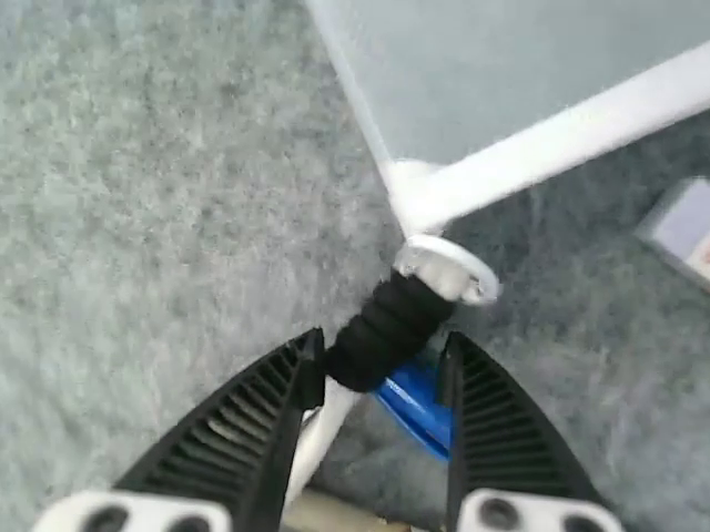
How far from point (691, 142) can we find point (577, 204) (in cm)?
2.8

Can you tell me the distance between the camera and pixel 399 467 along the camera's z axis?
5.68 inches

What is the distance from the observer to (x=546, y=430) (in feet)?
0.31

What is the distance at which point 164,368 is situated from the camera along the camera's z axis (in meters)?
0.16

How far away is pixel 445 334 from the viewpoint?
0.14 metres

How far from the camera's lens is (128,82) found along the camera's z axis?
156 millimetres

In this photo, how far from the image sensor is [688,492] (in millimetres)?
123

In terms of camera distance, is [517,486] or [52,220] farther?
[52,220]

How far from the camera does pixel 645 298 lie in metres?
0.12

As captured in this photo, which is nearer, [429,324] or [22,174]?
[429,324]

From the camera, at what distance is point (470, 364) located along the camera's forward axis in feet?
0.38

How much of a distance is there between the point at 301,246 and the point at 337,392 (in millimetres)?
43

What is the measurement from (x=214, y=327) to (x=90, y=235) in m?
0.05

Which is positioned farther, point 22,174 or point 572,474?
point 22,174

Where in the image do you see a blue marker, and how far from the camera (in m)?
(416, 405), 0.136 m

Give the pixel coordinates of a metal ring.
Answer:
(444, 272)

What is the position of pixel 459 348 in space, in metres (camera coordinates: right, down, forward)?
(0.023, 0.020, 0.121)

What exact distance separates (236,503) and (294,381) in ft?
0.12

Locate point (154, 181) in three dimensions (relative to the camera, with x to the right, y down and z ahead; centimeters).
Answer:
(-6.5, -2.7, 15.7)
